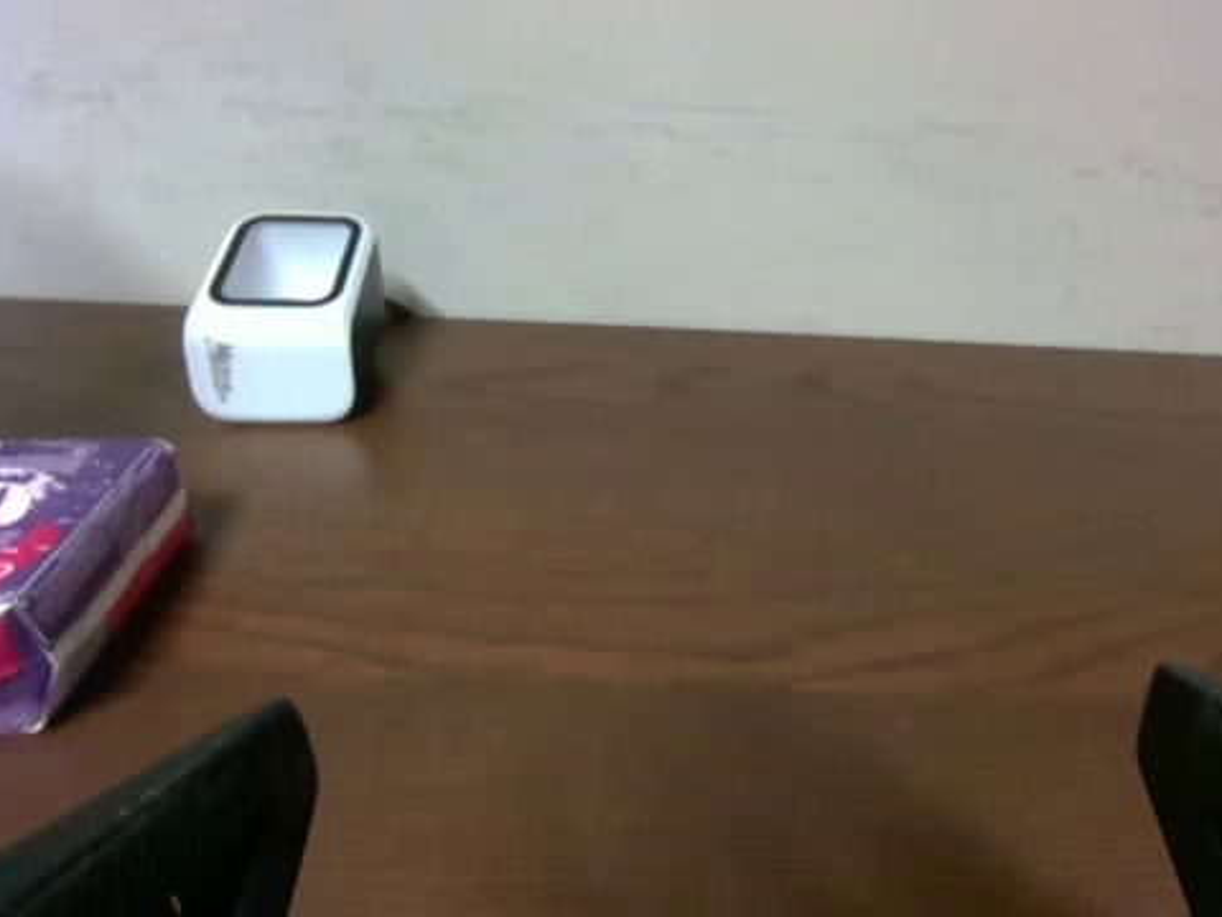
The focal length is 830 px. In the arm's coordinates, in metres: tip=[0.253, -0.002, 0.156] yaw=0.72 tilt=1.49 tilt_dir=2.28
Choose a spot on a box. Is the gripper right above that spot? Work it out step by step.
Box: pixel (39, 520)
Spot straight below the gripper: below the image
Gap right in the image ≈ -0.230 m
Gap up in the image ≈ 0.174 m
Image right, in the arm's axes = (cos(yaw), sin(yaw)) = (cos(0.72), sin(0.72)) = (0.752, 0.659)
Image up, in the arm's axes = (-sin(yaw), cos(yaw)) = (-0.659, 0.752)
Move = gap right × image right + gap up × image up = -0.230 × (0.752, 0.659) + 0.174 × (-0.659, 0.752) = (-0.288, -0.021) m
New position = tip + move = (0.253, -0.002) + (-0.288, -0.021) = (-0.035, -0.023) m
Length of the move = √((-0.288)² + (-0.021)²) = 0.289 m
Lined up (within 0.02 m)? 0.289 ≥ 0.02, so no
